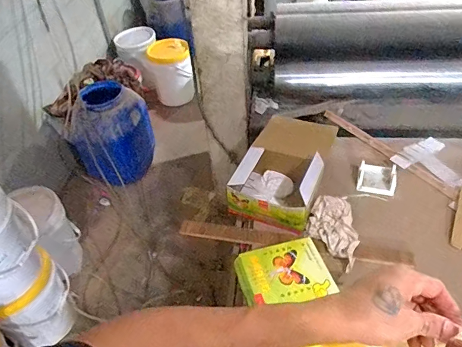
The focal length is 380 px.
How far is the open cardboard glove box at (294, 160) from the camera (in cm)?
117.7
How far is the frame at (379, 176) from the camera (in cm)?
119.0
